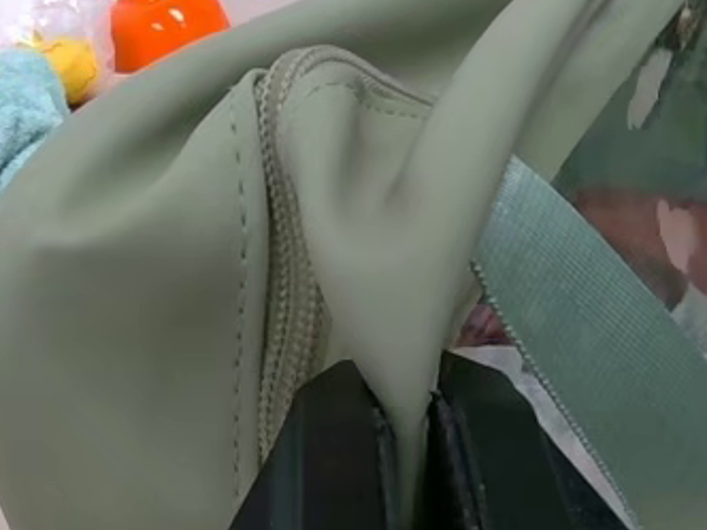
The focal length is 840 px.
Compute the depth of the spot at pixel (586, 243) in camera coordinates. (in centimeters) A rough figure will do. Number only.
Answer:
11
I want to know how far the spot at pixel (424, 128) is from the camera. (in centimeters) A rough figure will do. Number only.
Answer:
10
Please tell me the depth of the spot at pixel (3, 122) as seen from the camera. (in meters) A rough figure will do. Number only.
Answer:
0.47
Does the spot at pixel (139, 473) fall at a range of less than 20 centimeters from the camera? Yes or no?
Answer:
Yes.
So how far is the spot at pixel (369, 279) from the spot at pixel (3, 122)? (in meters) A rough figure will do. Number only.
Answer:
0.43
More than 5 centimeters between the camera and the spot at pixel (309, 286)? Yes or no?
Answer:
Yes.
